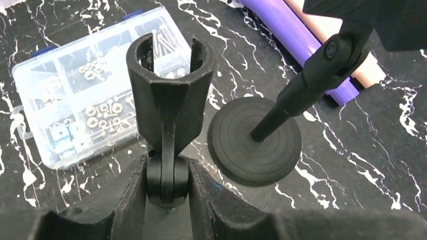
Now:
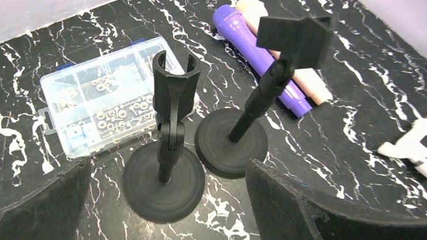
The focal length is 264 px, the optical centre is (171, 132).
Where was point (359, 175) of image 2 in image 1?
[420, 179]
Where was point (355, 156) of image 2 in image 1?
[415, 154]
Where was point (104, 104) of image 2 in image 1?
[94, 96]
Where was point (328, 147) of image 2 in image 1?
[379, 143]
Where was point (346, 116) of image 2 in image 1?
[403, 101]
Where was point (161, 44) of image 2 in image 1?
[162, 16]
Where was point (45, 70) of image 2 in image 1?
[23, 56]
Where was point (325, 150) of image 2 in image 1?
[375, 147]
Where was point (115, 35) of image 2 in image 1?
[106, 8]
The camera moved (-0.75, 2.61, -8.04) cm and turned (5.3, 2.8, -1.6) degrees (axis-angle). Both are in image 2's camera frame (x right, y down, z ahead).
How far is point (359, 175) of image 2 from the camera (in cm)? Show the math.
Match in image 1: (420, 179)
Lens distortion: small
Corrected for the turn = (420, 179) rotated by (-5.3, -2.8, 1.6) degrees = (400, 209)
Disparity in x = 400 − 359 = 41 px
Pixels from centre = 400 − 171 = 229 px
Depth = (focal length × move right − pixels from centre × move ahead) ÷ disparity = (264 × (-0.75) − 229 × (-8.04)) ÷ 41 = (-198 − (-1841.16)) ÷ 41 = 1643.16 ÷ 41 = 40.1 cm
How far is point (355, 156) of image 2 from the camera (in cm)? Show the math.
Match in image 1: (415, 154)
Lens distortion: small
Corrected for the turn = (415, 154) rotated by (-5.3, -2.8, 1.6) degrees = (394, 184)
Disparity in x = 394 − 355 = 39 px
Pixels from centre = 394 − 171 = 223 px
Depth = (focal length × move right − pixels from centre × move ahead) ÷ disparity = (264 × (-0.75) − 223 × (-8.04)) ÷ 39 = (-198 − (-1792.92)) ÷ 39 = 1594.92 ÷ 39 = 40.9 cm
